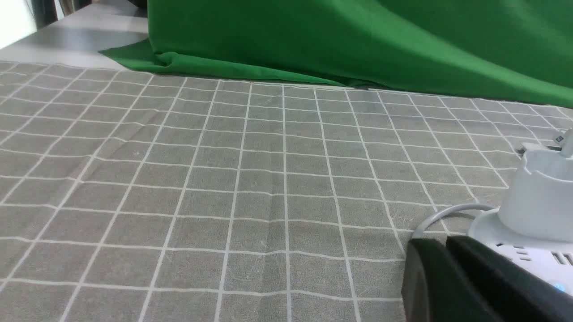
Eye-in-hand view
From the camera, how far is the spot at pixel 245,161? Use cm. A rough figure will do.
40
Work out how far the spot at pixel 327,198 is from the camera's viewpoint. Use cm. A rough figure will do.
36
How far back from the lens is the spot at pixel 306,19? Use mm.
536
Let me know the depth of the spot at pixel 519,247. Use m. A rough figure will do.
0.32
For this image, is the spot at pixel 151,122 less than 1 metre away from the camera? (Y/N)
Y
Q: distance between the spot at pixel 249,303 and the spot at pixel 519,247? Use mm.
215
